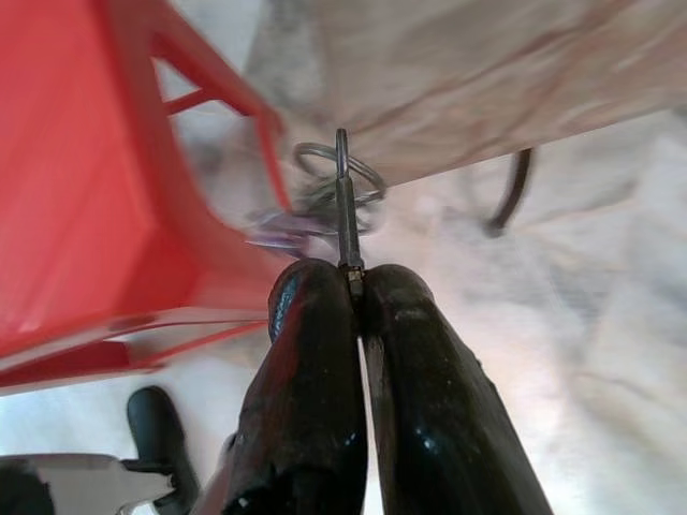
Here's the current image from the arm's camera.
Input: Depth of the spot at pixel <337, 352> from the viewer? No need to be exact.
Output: The depth is 6 centimeters.
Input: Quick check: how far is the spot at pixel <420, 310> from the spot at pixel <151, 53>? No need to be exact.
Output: Somewhere around 35 centimeters.
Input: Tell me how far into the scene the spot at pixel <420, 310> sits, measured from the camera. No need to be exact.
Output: I'd estimate 7 centimeters.
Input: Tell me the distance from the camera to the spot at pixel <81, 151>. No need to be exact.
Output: Roughly 25 centimeters from the viewpoint.
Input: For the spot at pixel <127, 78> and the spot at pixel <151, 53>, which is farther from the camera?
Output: The spot at pixel <151, 53> is deeper.
